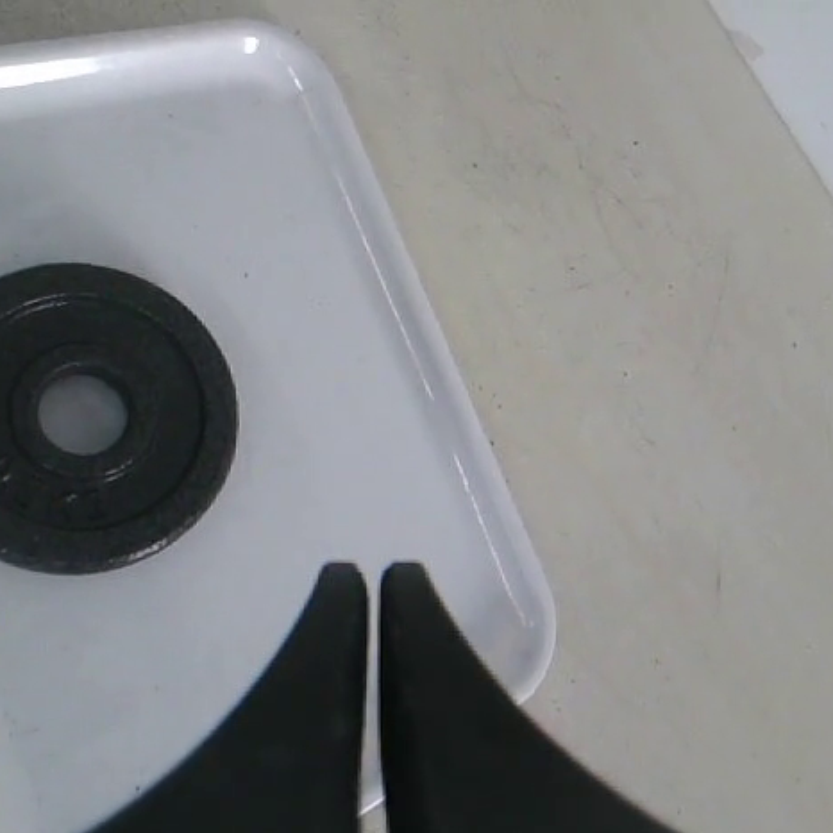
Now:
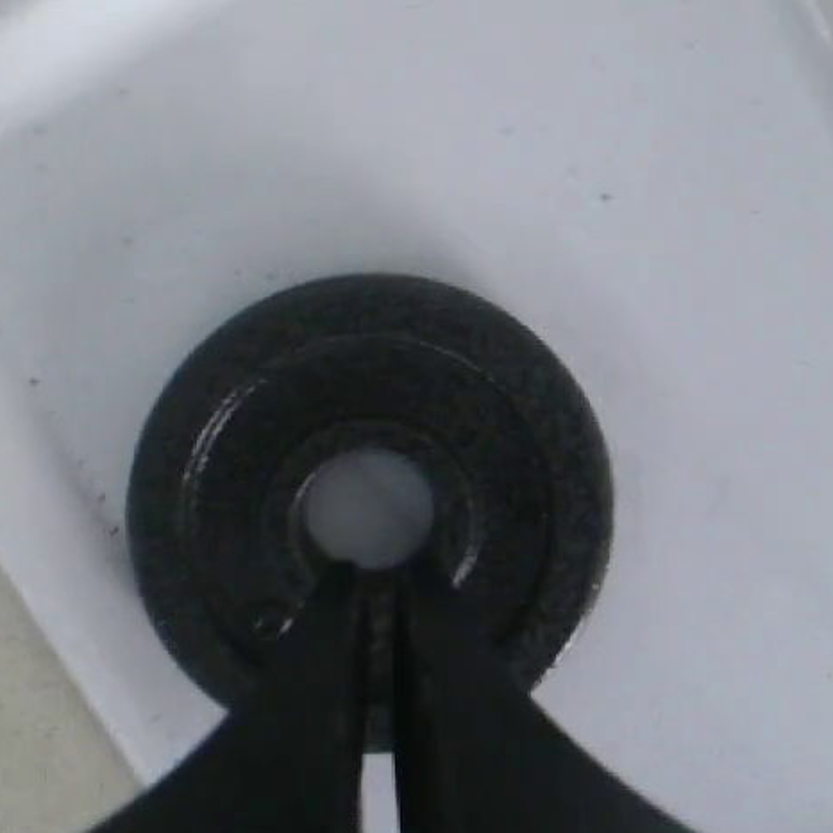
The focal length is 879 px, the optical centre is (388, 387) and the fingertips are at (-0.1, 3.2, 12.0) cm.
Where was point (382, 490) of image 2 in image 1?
[89, 407]
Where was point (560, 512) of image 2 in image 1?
[208, 422]
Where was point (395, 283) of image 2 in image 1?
[127, 273]
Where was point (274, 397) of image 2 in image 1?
[38, 321]
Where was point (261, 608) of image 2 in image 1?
[0, 456]
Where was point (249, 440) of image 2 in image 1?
[15, 343]
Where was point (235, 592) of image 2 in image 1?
out of view
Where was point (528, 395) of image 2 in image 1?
[198, 348]
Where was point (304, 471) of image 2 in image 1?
[46, 374]
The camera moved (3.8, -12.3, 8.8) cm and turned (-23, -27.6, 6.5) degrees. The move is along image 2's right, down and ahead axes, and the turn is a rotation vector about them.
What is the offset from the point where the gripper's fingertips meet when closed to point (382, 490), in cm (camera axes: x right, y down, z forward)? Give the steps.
In image 1: (89, 407)
Lens distortion: small
Corrected for the turn = (89, 407) rotated by (23, 27.6, -6.5) degrees = (507, 49)
Parallax in y = 49 - 490 = -441 px
Pixels from centre = 49 - 387 = -338 px
Depth = (focal length * move down - pixels from centre * move ahead) / parallax = (879 * (-12.3) - (-338) * 8.8) / (-441) = (-10811.7 - (-2974.4)) / (-441) = -7837.3 / (-441) = 17.8 cm
Right of the camera = (x - centre x) * depth / focal length = (382 - 388) * 17.8 / 879 = -0.1 cm
Down from the camera = (y - centre y) * depth / focal length = (490 - 387) * 17.8 / 879 = 2.1 cm
Offset = (right, down, depth) - fingertips = (-0.1, 2.1, 17.8) - (-0.1, 3.2, 12.0) = (0.0, -1.1, 5.8) cm
Between the fingers? no
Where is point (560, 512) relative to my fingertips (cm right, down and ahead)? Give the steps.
In image 1: (208, 422)
Lens distortion: small
Corrected for the turn = (208, 422) rotated by (23, 27.6, -6.5) degrees = (632, 41)
Parallax in y = 41 - 512 = -471 px
Pixels from centre = 41 - 387 = -346 px
Depth = (focal length * move down - pixels from centre * move ahead) / parallax = (879 * (-12.3) - (-346) * 8.8) / (-471) = (-10811.7 - (-3044.8)) / (-471) = -7766.9 / (-471) = 16.5 cm
Right of the camera = (x - centre x) * depth / focal length = (560 - 388) * 16.5 / 879 = 3.2 cm
Down from the camera = (y - centre y) * depth / focal length = (512 - 387) * 16.5 / 879 = 2.3 cm
Offset = (right, down, depth) - fingertips = (3.2, 2.3, 16.5) - (-0.1, 3.2, 12.0) = (3.3, -0.9, 4.5) cm
Between the fingers? no
